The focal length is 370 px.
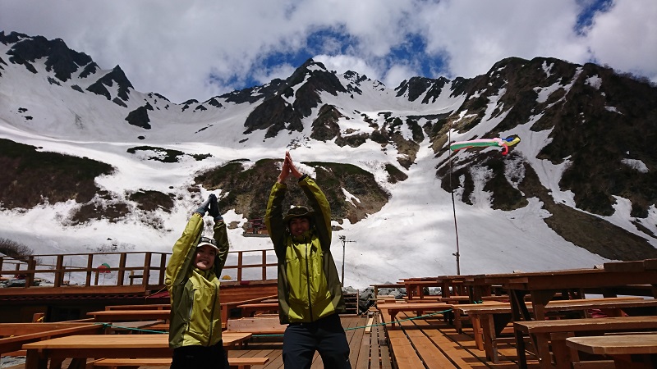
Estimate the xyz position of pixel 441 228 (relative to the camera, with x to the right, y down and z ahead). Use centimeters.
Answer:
(1272, 495, 4181)

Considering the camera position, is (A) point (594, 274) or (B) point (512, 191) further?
(B) point (512, 191)

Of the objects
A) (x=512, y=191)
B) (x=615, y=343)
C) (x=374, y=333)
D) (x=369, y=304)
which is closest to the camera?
(x=615, y=343)

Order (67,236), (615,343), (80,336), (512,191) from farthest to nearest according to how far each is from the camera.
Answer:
(512,191), (67,236), (80,336), (615,343)

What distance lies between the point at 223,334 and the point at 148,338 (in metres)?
0.87

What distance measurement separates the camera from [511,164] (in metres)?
58.7

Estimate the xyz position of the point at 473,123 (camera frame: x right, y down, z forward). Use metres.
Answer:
(30.20, -12.75, 77.31)

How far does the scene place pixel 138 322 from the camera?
6.67 m

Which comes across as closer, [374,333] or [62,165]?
[374,333]

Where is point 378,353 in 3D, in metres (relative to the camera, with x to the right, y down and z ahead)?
(0.89, 3.01, 6.62)

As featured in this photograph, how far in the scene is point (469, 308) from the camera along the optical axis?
4.88 m

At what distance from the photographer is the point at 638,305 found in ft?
14.9

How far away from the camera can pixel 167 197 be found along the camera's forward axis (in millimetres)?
53156

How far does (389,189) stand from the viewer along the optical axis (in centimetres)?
6203

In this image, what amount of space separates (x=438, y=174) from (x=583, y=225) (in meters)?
25.0

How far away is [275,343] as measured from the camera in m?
8.18

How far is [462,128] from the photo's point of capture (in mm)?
78562

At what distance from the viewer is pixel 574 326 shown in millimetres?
2863

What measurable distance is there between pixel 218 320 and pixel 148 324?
383cm

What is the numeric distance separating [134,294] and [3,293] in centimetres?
543

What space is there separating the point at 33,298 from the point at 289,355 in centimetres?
1544

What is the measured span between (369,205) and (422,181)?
42.1 ft
